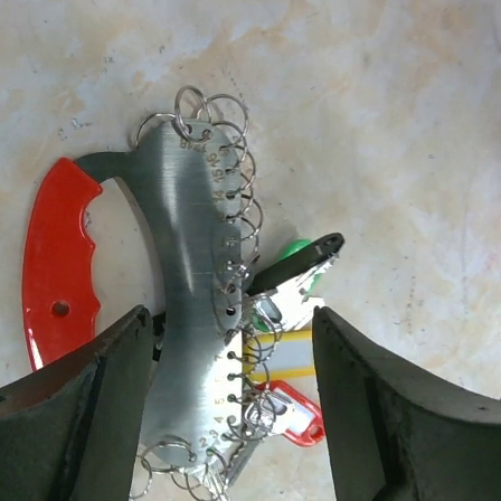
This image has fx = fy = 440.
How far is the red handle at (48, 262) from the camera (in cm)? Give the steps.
Physical span ~ 2.4 cm
Edge pixels: (24, 262), (90, 264)
Span in pixels = sqrt((90 - 24)**2 + (264 - 262)**2) = 66 px
Depth = focal length * physical span / span in pixels = 440 * 2.4 / 66 = 16.0 cm
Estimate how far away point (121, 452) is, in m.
0.109
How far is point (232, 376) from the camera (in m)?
0.194
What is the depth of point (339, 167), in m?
0.211
